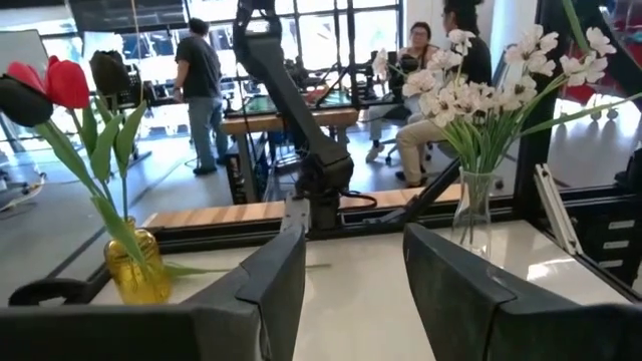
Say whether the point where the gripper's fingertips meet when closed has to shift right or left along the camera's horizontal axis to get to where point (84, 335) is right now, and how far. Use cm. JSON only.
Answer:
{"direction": "left", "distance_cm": 3.7}

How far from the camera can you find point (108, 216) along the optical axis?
375 mm

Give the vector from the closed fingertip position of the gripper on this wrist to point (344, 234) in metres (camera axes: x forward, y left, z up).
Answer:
(0.463, -0.025, -0.070)

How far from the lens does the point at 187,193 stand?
2.915 metres

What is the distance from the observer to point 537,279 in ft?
1.436

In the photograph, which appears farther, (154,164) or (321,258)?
(154,164)

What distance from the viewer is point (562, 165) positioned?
2.723 metres

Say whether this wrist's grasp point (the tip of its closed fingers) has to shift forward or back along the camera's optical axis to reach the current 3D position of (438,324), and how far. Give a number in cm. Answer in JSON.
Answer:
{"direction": "back", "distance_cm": 2.9}

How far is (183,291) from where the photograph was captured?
0.475 metres

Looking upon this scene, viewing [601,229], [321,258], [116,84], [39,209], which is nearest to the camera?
[116,84]

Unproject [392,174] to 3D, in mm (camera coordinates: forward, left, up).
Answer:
(2859, -600, 76)

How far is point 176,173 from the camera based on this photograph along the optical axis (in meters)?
3.439

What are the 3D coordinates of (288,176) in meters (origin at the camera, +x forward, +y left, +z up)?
(2.838, 0.313, 0.058)

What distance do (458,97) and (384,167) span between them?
107.01 inches

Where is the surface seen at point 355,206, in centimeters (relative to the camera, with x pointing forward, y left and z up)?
(63.2, -6.1, -4.4)

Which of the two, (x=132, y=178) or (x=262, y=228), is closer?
(x=262, y=228)

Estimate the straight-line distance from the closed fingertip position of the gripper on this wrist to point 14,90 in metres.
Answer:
0.321

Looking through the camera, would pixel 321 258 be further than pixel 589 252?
No

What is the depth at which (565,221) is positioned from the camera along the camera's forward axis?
1.659 feet

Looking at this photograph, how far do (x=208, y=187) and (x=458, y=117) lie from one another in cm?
293.3

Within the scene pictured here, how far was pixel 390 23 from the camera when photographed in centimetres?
354.0

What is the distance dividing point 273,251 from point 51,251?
114.01 inches

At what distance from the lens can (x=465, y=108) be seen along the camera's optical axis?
13.65 inches

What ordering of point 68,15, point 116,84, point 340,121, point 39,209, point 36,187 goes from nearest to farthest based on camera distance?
point 116,84 → point 340,121 → point 39,209 → point 36,187 → point 68,15

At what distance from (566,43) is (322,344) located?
1.758 ft

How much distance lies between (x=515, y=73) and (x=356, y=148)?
3.259 m

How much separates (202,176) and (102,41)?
6.788 ft
